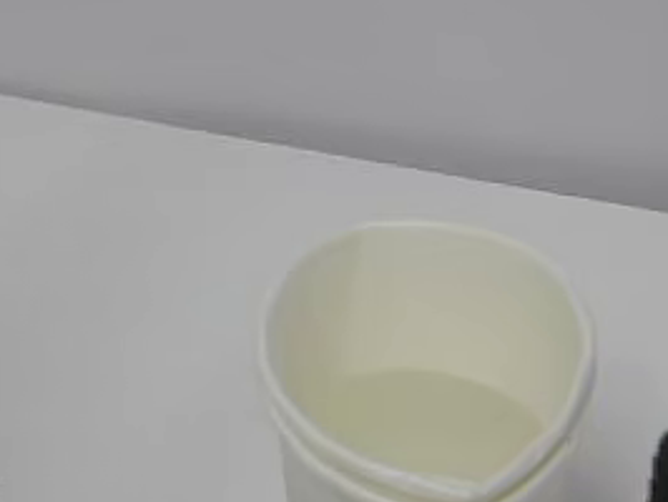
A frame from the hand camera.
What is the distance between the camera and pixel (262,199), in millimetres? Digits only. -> 446
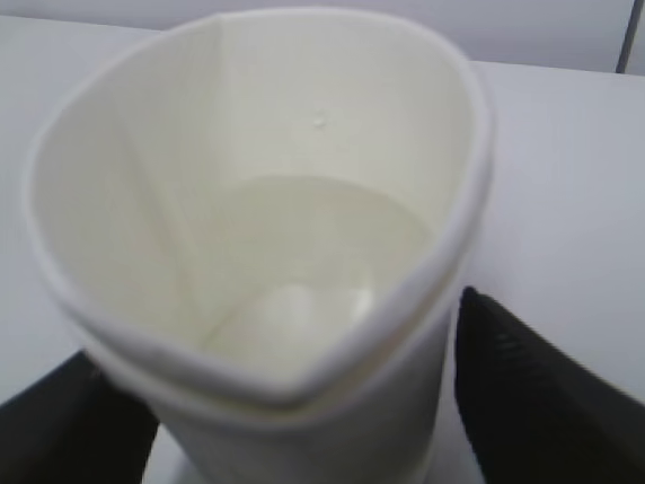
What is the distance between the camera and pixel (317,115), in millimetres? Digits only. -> 118
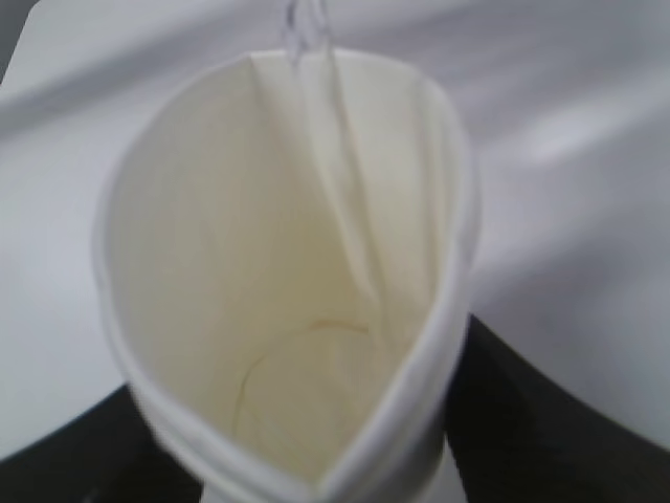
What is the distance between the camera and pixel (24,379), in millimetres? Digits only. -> 226
